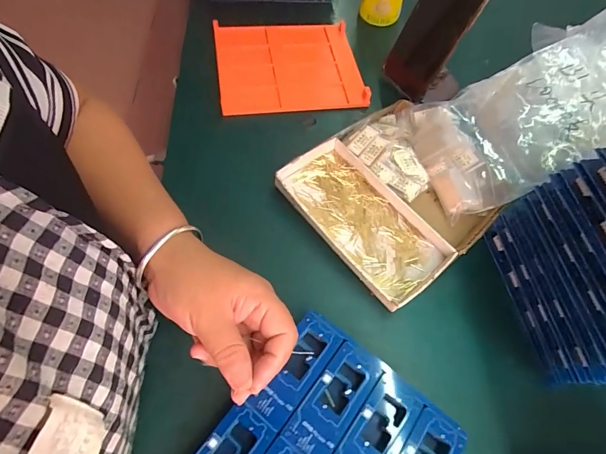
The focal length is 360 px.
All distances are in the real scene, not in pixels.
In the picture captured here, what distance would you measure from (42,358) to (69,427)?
3.8 cm

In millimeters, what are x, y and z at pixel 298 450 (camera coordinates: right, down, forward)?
(-3, 171, 277)

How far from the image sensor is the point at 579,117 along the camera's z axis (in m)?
0.386

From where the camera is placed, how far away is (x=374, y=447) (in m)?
0.284

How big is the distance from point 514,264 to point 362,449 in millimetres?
234

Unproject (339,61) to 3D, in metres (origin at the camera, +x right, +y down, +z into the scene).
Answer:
(0.054, -0.244, 0.521)

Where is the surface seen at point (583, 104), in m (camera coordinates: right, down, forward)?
(0.306, -0.134, 0.385)

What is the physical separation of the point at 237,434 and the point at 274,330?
0.363 ft

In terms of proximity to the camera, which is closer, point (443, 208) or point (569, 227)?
point (569, 227)

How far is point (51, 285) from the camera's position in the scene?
193 millimetres

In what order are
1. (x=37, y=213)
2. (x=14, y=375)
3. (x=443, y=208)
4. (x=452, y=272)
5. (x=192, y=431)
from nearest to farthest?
(x=14, y=375) < (x=37, y=213) < (x=192, y=431) < (x=452, y=272) < (x=443, y=208)

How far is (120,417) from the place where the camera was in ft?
0.748

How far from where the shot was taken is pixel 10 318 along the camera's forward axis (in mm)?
178

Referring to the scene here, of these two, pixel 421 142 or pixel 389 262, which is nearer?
pixel 389 262

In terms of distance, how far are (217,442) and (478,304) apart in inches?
10.96

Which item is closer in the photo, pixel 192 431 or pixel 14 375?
pixel 14 375

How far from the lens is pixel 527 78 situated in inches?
16.37

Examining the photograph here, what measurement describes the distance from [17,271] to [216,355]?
117 mm

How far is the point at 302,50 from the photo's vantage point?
0.523m

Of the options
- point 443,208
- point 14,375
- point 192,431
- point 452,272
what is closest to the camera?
point 14,375

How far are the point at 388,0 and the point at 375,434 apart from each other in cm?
58.2

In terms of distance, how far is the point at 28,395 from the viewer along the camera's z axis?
0.175m

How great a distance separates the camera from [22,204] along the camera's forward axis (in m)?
0.189
